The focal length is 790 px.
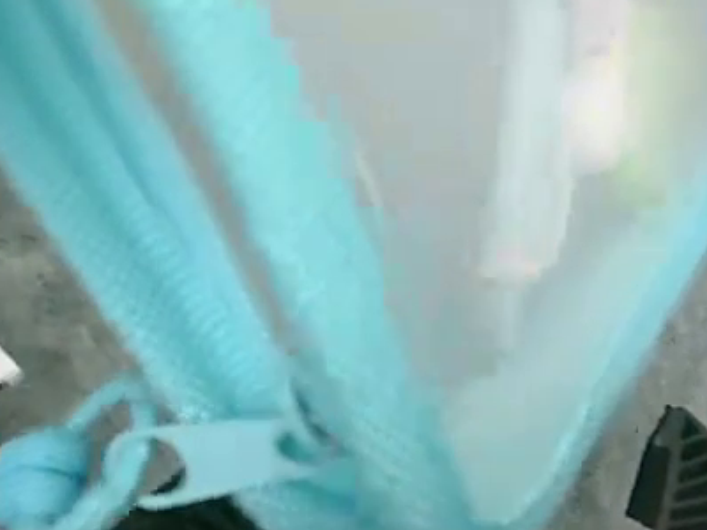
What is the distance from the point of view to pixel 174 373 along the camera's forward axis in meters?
0.098

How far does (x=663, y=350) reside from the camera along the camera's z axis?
21.5cm

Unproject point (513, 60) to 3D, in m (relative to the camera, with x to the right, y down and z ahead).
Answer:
(0.039, -0.049, 0.192)

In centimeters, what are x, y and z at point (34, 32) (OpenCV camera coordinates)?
(-3.3, -2.4, 8.7)

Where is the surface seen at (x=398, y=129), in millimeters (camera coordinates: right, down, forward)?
(10, -30, 180)

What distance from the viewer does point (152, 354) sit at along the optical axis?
0.097 m

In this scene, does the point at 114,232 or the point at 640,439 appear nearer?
the point at 114,232

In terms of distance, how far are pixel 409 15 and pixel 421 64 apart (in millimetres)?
11

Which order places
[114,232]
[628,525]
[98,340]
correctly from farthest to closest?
[628,525]
[98,340]
[114,232]

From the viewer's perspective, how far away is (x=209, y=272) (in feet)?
0.313

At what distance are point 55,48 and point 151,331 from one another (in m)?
0.033

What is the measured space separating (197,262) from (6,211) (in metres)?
0.091

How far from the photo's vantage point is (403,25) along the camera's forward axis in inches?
7.17

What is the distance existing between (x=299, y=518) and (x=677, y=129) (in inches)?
5.97

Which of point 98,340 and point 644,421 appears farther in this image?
point 644,421

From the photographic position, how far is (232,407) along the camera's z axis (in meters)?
0.099

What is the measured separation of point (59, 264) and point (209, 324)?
0.284 feet

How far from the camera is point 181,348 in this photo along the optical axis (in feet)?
0.318

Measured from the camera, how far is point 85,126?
89mm

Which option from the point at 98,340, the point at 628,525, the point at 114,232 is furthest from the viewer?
the point at 628,525

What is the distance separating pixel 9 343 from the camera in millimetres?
168
